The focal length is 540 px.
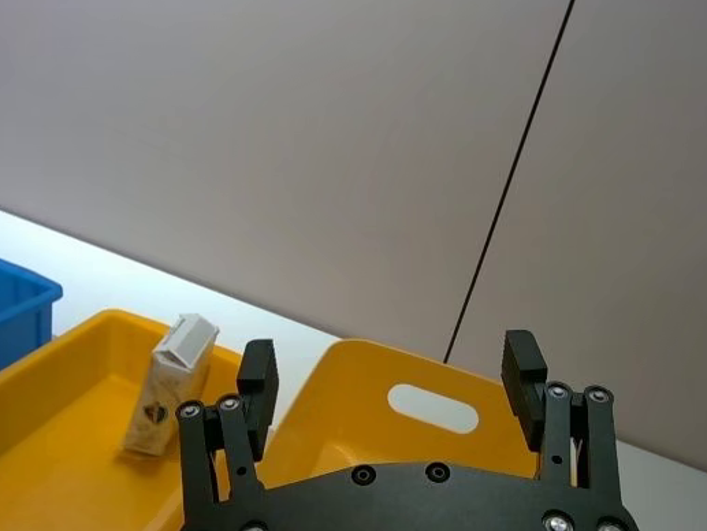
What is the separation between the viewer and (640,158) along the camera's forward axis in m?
0.502

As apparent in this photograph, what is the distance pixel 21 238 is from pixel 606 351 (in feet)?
2.410

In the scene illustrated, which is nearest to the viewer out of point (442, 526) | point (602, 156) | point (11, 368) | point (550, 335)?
point (442, 526)

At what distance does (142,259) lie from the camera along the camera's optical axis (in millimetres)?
732

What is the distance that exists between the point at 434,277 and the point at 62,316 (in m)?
0.411

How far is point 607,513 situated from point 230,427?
9.6 cm

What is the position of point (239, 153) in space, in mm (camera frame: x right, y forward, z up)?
(-132, 634, 131)

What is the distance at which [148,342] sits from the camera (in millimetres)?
492

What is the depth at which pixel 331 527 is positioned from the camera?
110 millimetres

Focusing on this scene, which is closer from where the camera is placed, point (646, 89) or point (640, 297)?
point (646, 89)

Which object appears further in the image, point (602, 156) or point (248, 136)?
point (248, 136)

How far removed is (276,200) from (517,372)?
510 millimetres

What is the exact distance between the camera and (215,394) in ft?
1.603

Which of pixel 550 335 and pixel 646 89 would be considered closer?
pixel 646 89

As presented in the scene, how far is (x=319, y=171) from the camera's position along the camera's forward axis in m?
0.614

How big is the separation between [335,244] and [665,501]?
17.88 inches

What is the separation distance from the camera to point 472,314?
625 millimetres

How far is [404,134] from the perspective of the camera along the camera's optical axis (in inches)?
22.36

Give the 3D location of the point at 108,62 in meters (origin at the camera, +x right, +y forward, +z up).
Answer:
(-0.287, 0.638, 0.239)

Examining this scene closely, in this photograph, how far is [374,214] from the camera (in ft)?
2.014

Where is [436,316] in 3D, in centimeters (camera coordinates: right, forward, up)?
(10.0, 64.1, -6.1)

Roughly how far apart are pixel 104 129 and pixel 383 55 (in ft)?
1.204

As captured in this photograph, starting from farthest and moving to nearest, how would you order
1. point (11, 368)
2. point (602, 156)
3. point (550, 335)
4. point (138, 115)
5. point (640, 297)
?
1. point (138, 115)
2. point (550, 335)
3. point (640, 297)
4. point (602, 156)
5. point (11, 368)
